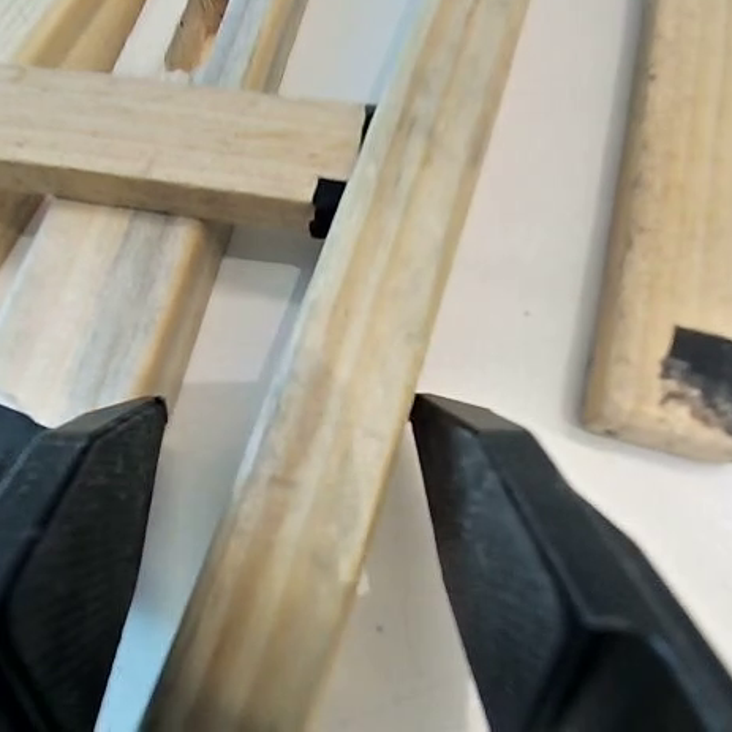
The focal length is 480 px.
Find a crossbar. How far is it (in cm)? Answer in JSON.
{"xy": [108, 130], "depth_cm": 10.6}
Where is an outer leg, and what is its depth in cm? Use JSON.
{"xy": [361, 335], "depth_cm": 8.6}
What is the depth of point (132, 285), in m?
0.11
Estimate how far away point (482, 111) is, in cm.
9.8
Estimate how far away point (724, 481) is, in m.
0.10
